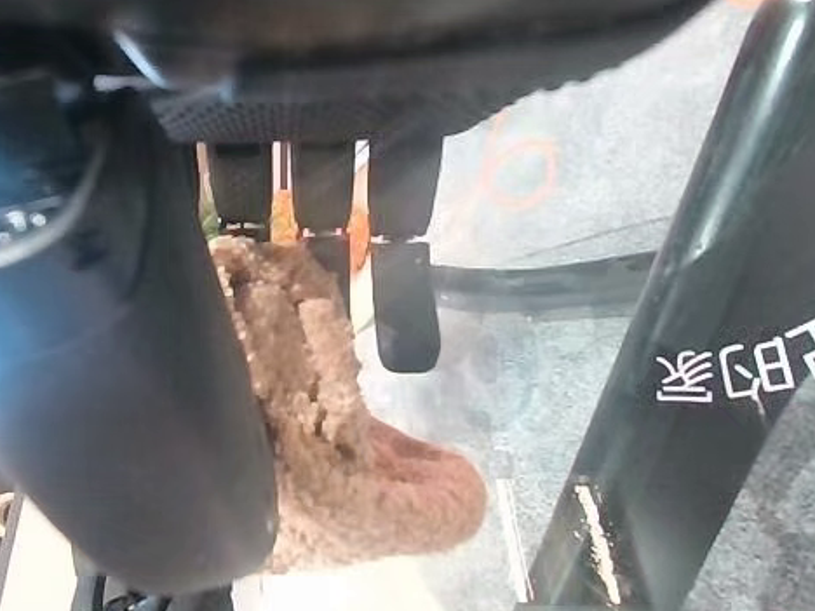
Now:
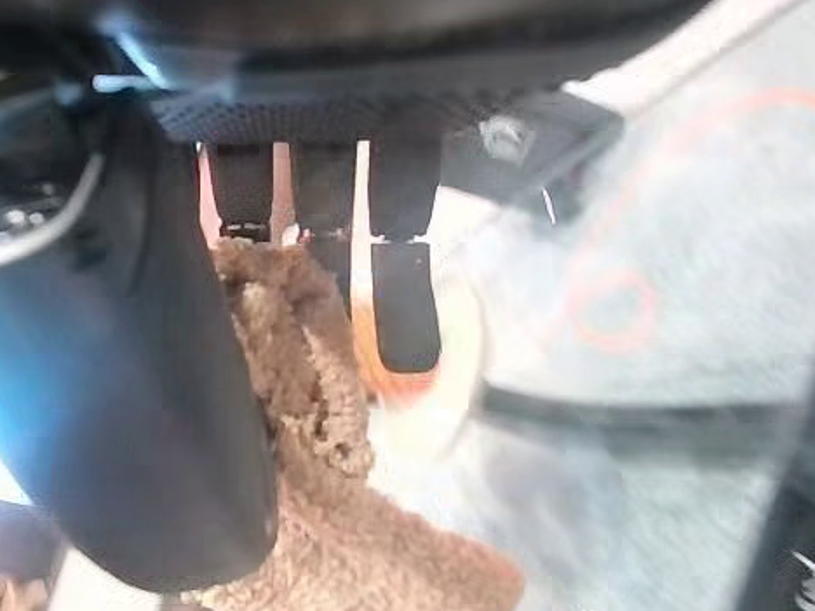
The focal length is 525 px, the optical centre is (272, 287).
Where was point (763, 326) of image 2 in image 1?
[657, 185]
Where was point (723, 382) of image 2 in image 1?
[620, 239]
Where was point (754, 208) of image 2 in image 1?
[657, 74]
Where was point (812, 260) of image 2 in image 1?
[703, 120]
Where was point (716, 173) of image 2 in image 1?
hidden
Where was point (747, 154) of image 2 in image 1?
hidden
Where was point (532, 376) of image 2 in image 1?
[458, 253]
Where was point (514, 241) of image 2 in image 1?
hidden
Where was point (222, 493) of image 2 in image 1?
on the gripper
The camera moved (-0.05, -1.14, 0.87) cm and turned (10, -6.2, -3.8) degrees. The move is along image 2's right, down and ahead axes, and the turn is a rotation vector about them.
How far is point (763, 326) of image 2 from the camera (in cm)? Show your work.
Match in image 1: (657, 185)
Lens distortion: small
Corrected for the turn = (657, 185) rotated by (-10, 6.2, 3.8) degrees = (749, 302)
Shift in y = 302 - 326 = -24 px
Pixels from centre = 302 - 287 = 15 px
Depth = (focal length * move down - pixels from centre * move ahead) / shift = (525 * (-1.14) - 15 * 0.87) / (-24) = (-598.5 - 13.05) / (-24) = -611.55 / (-24) = 25.5 cm
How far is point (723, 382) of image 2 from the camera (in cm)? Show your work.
Match in image 1: (620, 239)
Lens distortion: small
Corrected for the turn = (620, 239) rotated by (-10, 6.2, 3.8) degrees = (709, 358)
Shift in y = 358 - 382 = -24 px
Pixels from centre = 358 - 287 = 71 px
Depth = (focal length * move down - pixels from centre * move ahead) / shift = (525 * (-1.14) - 71 * 0.87) / (-24) = (-598.5 - 61.77) / (-24) = -660.27 / (-24) = 27.5 cm
